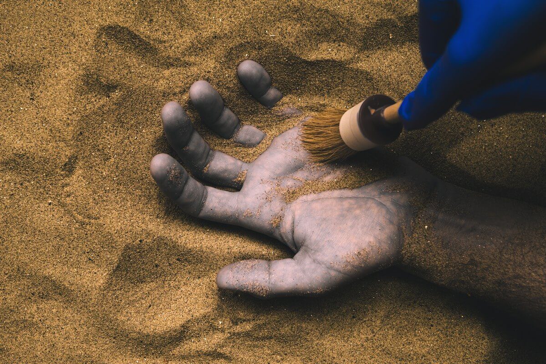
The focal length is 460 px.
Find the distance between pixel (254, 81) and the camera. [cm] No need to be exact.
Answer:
39
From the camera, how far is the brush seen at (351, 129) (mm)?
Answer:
350
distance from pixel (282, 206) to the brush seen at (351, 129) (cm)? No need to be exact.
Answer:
9
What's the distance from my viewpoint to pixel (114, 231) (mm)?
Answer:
385
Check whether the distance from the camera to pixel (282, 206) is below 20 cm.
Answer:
no
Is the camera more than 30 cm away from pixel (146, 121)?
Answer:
yes
